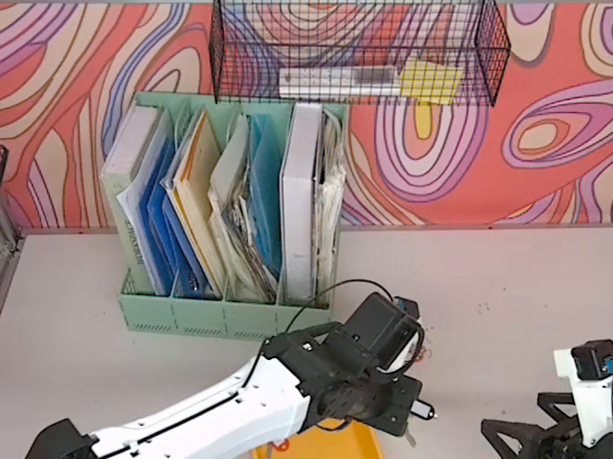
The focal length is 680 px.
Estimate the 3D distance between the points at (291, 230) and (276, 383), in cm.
46.0
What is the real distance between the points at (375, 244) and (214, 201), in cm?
38.6
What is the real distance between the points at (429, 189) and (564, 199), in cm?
25.1
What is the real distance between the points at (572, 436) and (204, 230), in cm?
58.9
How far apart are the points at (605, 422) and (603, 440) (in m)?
0.017
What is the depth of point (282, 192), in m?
0.943
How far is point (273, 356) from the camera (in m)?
0.590
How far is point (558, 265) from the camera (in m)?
1.190
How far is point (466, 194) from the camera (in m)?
1.217
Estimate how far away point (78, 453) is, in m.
0.482
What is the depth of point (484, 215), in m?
1.264
